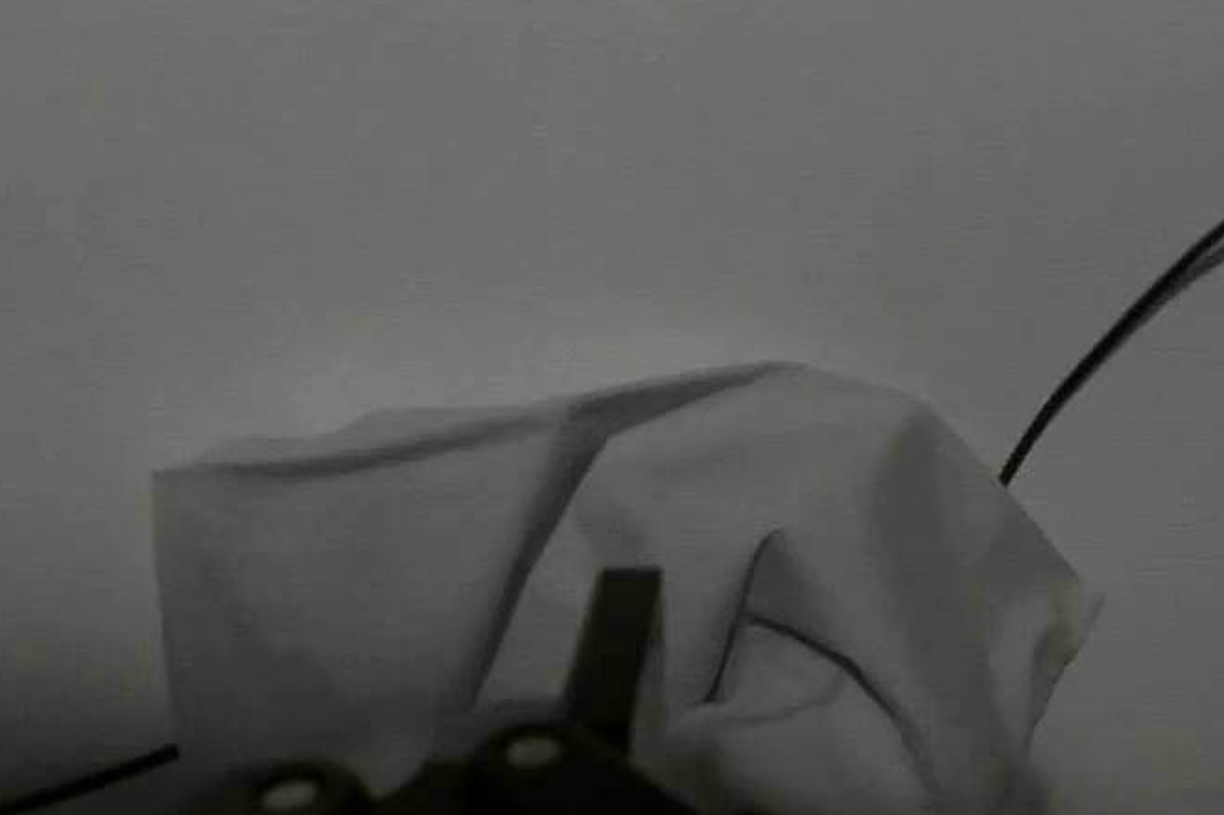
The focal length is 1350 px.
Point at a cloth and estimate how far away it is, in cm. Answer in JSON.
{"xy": [389, 548], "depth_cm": 34.1}
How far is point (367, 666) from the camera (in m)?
0.35
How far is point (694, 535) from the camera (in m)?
0.35
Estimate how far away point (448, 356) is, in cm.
34.9
